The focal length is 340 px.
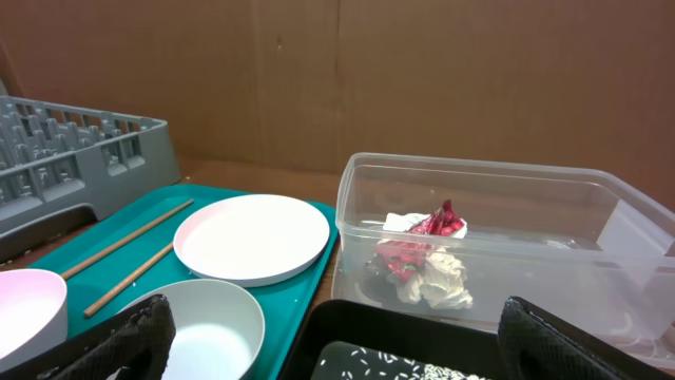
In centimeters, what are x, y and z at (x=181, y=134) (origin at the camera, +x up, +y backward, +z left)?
(11.0, -70.0, 31.3)

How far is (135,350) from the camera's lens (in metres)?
0.078

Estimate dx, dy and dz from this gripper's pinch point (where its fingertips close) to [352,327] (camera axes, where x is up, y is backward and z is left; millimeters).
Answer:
(-86, -201, -16)

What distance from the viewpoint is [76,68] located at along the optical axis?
27.53 inches

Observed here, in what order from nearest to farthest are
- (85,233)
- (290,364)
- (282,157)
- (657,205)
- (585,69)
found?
(290,364) → (657,205) → (85,233) → (585,69) → (282,157)

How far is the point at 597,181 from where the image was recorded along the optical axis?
1.315 ft

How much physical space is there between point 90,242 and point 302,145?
36.0 cm

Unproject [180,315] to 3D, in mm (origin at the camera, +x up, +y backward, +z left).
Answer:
(-110, -296, 134)

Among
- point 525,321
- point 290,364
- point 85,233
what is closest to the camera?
point 525,321

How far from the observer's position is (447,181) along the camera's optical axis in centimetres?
43.7

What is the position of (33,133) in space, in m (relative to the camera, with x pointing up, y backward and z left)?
(0.110, -0.681, 0.606)

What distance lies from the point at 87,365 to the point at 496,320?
1.054 feet

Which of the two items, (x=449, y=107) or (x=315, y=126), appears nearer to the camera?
(x=449, y=107)

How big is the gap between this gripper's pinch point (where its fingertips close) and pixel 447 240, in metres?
0.201

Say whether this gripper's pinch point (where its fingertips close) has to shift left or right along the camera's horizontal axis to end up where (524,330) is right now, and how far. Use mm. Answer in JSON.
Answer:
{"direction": "right", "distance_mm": 47}

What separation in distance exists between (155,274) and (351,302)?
22.5cm

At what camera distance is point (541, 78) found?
19.71 inches

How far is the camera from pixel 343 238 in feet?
0.960

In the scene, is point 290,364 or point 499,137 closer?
point 290,364

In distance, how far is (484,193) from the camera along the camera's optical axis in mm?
438

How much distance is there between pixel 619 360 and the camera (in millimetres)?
61

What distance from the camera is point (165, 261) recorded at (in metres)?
0.394

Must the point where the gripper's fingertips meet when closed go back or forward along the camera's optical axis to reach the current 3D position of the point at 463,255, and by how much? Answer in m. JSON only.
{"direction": "forward", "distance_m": 0.186}

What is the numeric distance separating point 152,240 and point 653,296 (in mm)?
516

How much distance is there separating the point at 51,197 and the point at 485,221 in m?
0.552

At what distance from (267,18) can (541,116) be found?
462 mm

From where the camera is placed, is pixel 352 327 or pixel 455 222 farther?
pixel 455 222
